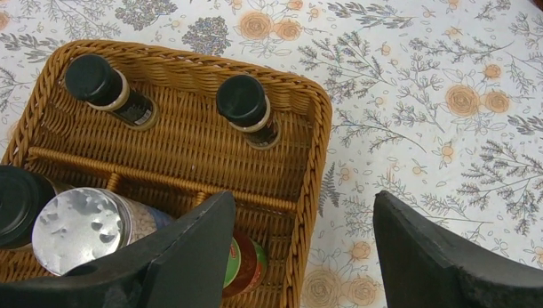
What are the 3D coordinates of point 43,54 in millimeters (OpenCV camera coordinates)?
(-271, -119, 480)

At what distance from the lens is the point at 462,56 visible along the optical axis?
44.1 cm

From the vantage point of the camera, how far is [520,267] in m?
0.074

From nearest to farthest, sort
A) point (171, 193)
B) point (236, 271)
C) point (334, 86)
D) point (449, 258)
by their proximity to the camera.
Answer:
point (449, 258)
point (236, 271)
point (171, 193)
point (334, 86)

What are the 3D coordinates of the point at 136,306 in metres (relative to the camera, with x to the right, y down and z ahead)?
(-0.023, 0.027, 0.069)

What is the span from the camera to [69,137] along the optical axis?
1.416 feet

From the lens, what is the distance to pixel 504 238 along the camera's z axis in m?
0.378

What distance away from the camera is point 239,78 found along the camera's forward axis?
1.051 feet

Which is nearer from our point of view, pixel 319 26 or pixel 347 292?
pixel 347 292

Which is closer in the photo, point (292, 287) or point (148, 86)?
point (292, 287)

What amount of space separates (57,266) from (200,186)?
133mm

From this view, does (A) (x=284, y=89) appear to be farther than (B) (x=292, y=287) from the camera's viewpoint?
Yes

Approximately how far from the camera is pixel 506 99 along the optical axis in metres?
0.422

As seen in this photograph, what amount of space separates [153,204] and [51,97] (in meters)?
0.146

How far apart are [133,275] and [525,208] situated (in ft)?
1.413

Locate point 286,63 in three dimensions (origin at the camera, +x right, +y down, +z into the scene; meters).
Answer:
(0.019, -0.107, 0.455)

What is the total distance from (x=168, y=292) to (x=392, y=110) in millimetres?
388

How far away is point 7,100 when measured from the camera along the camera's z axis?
0.465 m

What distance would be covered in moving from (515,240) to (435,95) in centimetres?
17.8

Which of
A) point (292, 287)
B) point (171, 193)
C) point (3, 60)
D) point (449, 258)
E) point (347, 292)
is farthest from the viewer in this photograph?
point (3, 60)

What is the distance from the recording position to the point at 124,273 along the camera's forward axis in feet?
0.242

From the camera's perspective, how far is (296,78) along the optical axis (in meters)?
0.378

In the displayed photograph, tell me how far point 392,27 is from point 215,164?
0.270 meters
